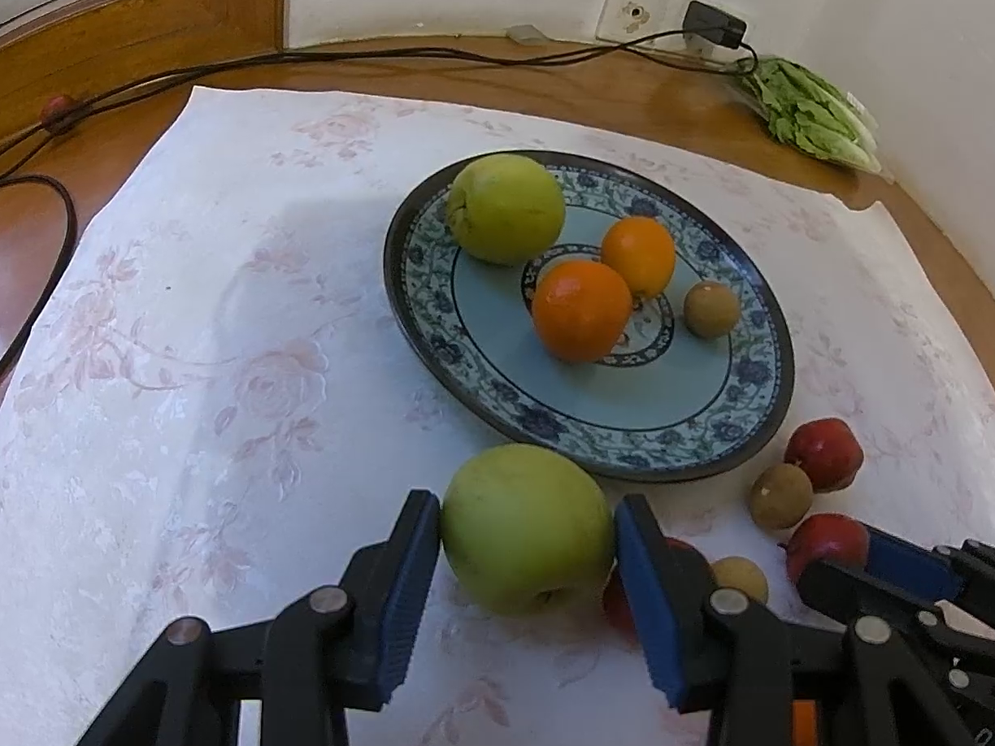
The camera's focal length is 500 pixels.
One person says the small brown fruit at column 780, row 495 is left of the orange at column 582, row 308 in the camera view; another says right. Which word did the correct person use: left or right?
right
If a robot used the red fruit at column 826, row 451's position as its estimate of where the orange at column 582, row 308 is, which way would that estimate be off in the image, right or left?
right
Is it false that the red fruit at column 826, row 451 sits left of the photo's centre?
yes
